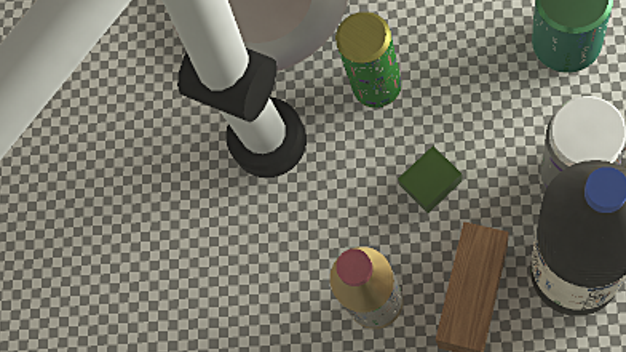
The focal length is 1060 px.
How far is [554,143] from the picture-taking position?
0.94m

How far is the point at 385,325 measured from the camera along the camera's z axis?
1.05m

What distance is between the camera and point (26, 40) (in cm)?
68.8

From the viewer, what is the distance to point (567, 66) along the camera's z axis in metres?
1.07

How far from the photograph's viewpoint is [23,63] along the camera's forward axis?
68.6 centimetres

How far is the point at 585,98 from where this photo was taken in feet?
3.09
